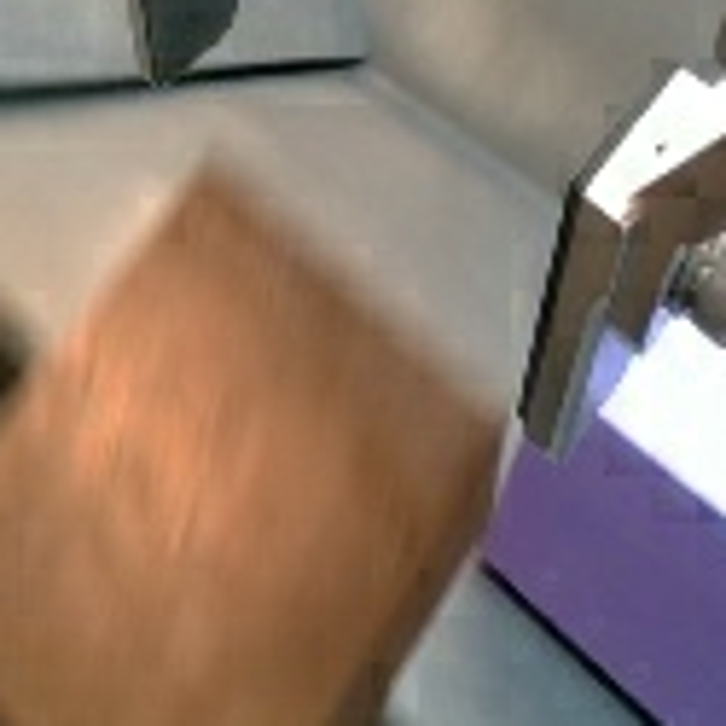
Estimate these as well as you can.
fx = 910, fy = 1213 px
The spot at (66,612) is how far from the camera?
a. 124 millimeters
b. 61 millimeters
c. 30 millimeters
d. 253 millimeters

a

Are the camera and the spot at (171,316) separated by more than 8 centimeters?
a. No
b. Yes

b

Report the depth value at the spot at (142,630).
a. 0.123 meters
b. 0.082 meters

a

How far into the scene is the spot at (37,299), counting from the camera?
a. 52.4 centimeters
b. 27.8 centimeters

b

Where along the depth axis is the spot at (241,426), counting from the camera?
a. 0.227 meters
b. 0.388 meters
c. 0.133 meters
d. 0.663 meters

c

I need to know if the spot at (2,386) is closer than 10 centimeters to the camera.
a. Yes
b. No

b

